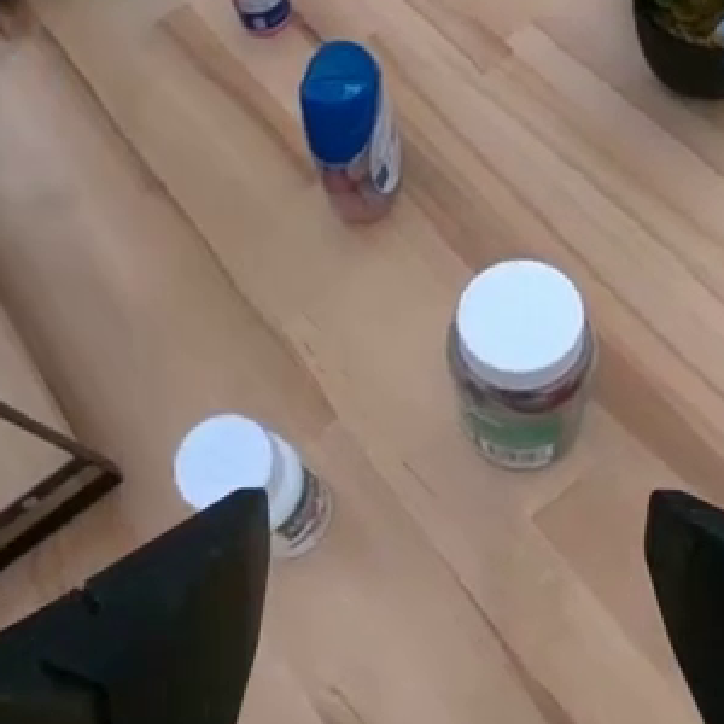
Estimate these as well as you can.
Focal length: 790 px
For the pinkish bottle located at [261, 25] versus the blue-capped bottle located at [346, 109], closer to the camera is the blue-capped bottle.
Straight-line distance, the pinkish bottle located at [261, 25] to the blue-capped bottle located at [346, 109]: 19 cm.
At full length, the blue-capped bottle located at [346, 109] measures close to 10 cm.
